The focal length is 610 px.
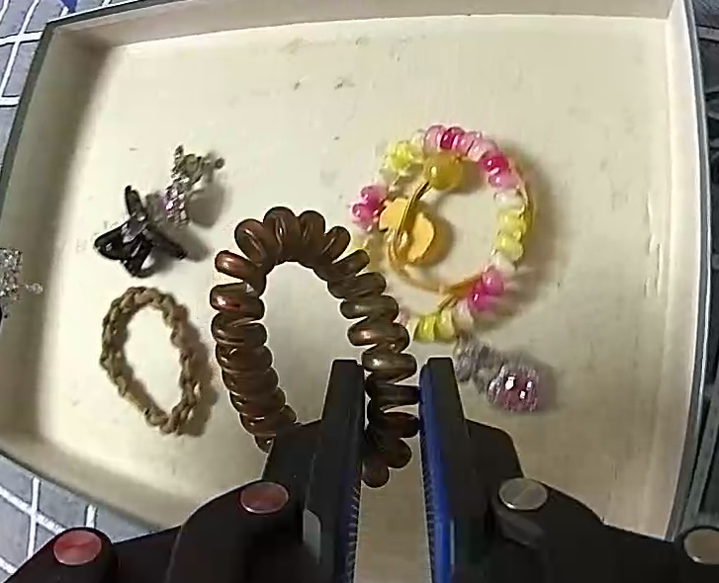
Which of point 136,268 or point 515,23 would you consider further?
point 136,268

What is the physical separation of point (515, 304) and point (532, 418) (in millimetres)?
38

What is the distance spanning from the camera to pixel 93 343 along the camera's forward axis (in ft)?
0.840

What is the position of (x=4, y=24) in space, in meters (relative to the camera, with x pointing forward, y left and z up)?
(0.329, 0.242, 0.172)

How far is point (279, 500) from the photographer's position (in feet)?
0.261

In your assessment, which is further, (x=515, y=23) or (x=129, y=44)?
(x=129, y=44)

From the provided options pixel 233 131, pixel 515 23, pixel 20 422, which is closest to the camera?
pixel 515 23

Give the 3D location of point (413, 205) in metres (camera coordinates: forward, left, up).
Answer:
(0.204, -0.018, 0.029)

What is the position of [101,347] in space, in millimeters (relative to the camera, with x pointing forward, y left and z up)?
(246, 111, -26)

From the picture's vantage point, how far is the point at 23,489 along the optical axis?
0.880ft

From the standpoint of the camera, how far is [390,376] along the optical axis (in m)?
0.123

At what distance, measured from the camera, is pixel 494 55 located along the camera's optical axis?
0.688ft

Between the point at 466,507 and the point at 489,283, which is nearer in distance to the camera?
the point at 466,507

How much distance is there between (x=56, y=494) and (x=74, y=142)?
174mm

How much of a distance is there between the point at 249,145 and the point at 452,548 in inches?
7.83

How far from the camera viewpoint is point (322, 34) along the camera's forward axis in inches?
9.24

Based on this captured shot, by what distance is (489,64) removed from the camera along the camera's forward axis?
0.210 meters

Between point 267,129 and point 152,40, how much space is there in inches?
3.59

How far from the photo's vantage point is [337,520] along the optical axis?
7.8 centimetres

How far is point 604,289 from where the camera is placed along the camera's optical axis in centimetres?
18.8

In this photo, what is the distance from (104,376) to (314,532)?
0.674ft

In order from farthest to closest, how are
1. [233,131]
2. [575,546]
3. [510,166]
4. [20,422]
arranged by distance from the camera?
[20,422] > [233,131] > [510,166] > [575,546]

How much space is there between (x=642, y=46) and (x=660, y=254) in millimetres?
78
